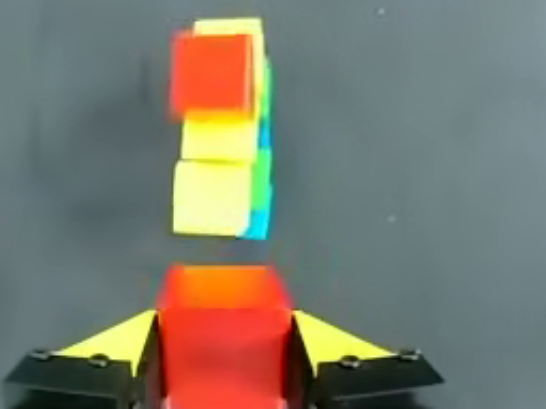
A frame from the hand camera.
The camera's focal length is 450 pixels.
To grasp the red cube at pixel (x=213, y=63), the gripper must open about 3.1 cm.
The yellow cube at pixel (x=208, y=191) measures 3.3 cm across.
